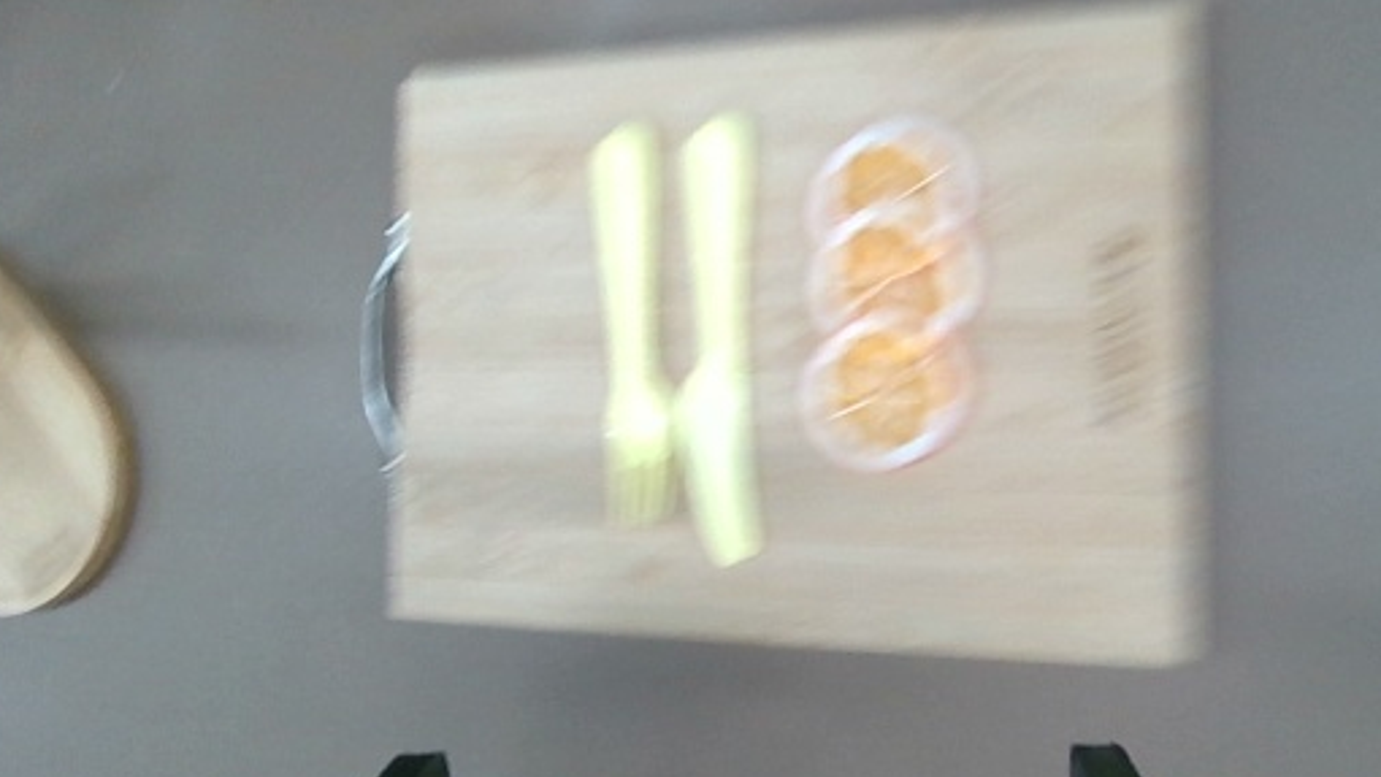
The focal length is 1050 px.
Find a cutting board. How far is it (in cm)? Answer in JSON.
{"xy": [1046, 542], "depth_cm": 38.0}
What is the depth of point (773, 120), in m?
0.41
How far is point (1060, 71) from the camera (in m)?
0.38
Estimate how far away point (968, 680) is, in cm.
40.0
